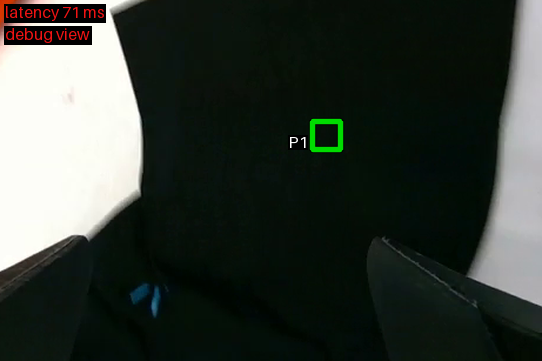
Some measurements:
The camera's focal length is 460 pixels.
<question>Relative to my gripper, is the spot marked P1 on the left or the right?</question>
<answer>Right</answer>
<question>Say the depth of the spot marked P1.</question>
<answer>~32.7 cm</answer>
